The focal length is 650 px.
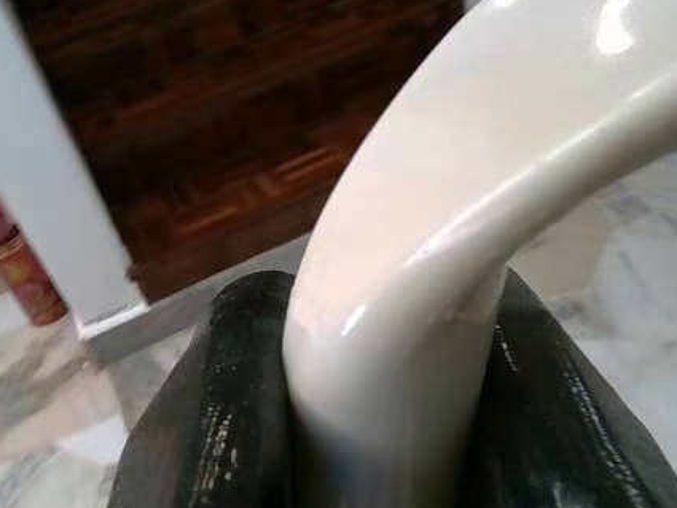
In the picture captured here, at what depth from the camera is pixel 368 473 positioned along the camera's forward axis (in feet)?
0.216

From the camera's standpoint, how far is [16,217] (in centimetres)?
106.8

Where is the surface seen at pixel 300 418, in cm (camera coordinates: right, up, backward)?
(-0.4, -1.7, -6.6)

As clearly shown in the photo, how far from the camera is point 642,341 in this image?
1.082 metres

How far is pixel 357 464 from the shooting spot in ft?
0.214

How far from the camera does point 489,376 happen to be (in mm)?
68

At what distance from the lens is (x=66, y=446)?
113.0cm

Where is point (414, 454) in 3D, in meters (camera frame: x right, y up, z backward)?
(0.007, -0.020, -0.064)

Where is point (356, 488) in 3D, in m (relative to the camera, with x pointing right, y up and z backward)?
(0.002, -0.025, -0.068)

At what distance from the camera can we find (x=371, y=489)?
2.66 inches

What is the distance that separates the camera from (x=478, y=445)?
2.58 inches

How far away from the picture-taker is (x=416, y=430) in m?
0.062
